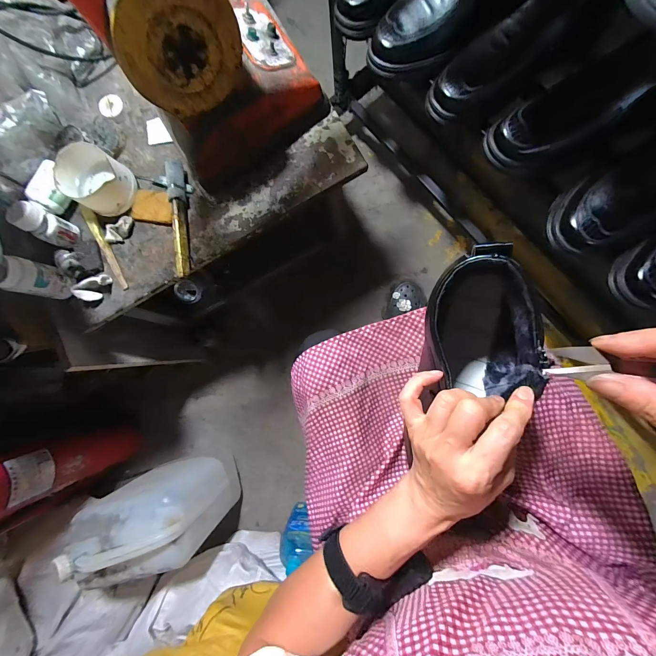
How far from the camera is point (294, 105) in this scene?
42.1 centimetres

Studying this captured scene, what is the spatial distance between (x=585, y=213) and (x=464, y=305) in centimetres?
25.4

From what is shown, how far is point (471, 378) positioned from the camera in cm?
32.6

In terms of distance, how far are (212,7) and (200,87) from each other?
0.075 meters

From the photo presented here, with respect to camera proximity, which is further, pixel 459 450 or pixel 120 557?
pixel 120 557

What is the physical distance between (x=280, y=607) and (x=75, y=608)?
2.652 feet

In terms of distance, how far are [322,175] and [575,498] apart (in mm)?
537

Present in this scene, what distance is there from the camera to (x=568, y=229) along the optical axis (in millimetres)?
411

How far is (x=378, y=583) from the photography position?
246mm

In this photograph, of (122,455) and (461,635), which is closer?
(461,635)

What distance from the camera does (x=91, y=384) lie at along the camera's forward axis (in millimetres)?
728

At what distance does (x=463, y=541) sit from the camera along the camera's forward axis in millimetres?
310

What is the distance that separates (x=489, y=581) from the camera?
25.3cm

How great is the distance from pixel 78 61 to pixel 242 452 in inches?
34.98

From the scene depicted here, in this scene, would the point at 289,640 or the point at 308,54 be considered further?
the point at 308,54

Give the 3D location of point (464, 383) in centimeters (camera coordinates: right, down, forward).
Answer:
(15.5, 6.3, 33.3)

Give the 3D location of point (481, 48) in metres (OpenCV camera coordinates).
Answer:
(0.215, -0.392, 0.409)

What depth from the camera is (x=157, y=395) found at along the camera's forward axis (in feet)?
2.917

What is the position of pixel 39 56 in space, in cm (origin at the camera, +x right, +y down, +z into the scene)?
(-46.3, -43.6, 46.8)

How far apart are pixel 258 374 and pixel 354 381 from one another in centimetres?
48.7

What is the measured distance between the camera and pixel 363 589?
24.3 cm

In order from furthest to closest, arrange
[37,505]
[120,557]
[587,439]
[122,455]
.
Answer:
1. [122,455]
2. [37,505]
3. [120,557]
4. [587,439]

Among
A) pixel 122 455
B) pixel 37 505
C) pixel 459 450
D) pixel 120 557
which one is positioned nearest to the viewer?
pixel 459 450
